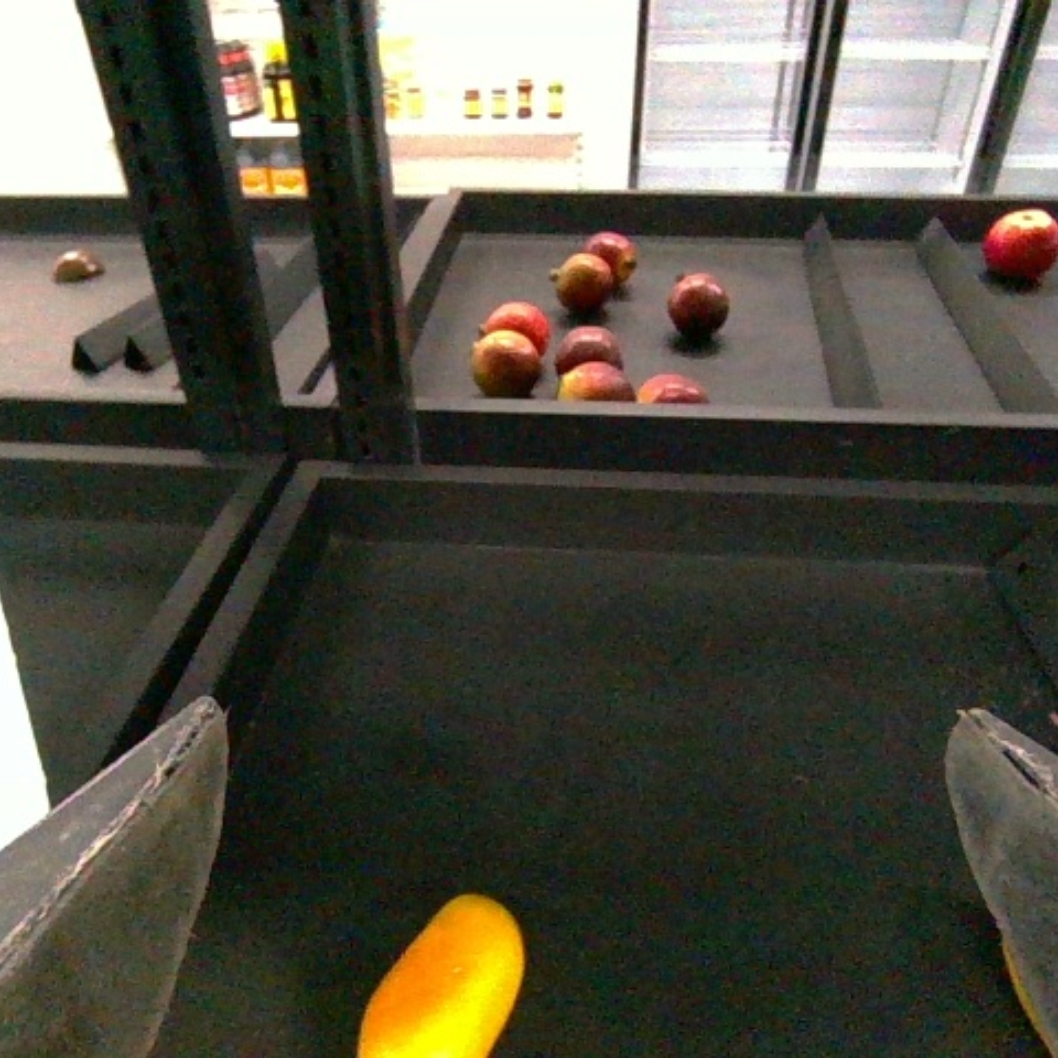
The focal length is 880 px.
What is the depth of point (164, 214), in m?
0.70
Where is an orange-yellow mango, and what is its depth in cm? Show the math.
Position in the image: (446, 979)
Opposite edges: (395, 963), (508, 1019)
Apparent size = √((508 − 395)² + (1019 − 963)²) = 126 px
Physical size ≈ 6.5 cm
Depth = focal length × physical size / apparent size = 880 × 6.5 / 126 = 45.4 cm
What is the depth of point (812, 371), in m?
1.07
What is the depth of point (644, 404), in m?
0.86
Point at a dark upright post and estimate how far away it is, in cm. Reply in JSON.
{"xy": [342, 219], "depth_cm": 70.3}
